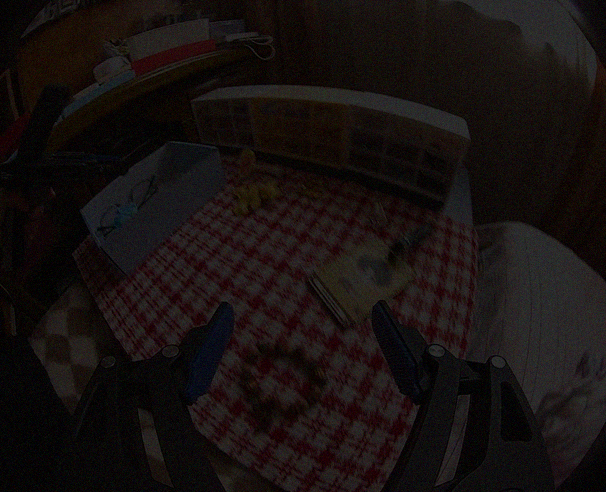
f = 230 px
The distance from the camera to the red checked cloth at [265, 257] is 10.2 in.
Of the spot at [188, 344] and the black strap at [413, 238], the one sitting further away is the black strap at [413, 238].
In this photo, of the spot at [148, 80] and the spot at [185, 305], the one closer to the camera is the spot at [185, 305].
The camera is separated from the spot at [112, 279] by 9.5 in.
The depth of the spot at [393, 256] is 9.4 in.
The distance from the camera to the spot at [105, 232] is 11.8 in.
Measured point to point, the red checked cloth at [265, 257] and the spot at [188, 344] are 7.2 in apart.
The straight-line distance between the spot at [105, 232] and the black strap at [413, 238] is 18.6 in.
